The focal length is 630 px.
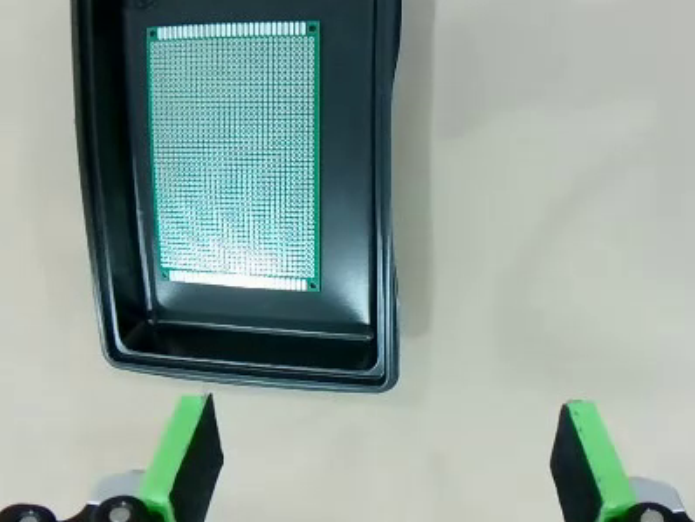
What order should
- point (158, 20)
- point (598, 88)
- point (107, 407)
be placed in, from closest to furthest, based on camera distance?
point (598, 88) → point (158, 20) → point (107, 407)

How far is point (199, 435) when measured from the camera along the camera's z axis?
0.401 ft

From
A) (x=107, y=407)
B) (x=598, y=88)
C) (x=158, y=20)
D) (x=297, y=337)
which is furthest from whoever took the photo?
(x=107, y=407)

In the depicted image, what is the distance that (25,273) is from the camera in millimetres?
316

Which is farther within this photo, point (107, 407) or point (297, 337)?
point (107, 407)

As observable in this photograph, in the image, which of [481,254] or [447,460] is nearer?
[481,254]

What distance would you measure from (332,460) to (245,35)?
8.38 inches

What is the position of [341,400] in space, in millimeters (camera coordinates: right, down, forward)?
(-3, 69, 303)

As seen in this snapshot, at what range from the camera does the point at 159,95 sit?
0.268m

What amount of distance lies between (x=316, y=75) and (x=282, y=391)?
0.154 metres

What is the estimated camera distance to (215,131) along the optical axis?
0.885 ft

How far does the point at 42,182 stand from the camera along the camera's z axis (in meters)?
0.296

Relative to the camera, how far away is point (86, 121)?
9.77 inches

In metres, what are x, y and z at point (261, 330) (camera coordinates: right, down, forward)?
(-0.041, 0.033, 0.296)

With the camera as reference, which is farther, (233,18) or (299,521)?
(299,521)

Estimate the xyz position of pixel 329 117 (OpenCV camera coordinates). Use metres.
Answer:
(-0.008, -0.060, 0.259)

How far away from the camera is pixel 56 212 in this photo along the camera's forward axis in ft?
0.984

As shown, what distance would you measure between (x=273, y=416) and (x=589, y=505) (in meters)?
0.228

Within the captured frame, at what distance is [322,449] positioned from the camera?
12.40 inches

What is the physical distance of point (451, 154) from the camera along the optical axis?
0.255m

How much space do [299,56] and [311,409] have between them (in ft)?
0.556

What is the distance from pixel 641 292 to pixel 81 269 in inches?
10.84
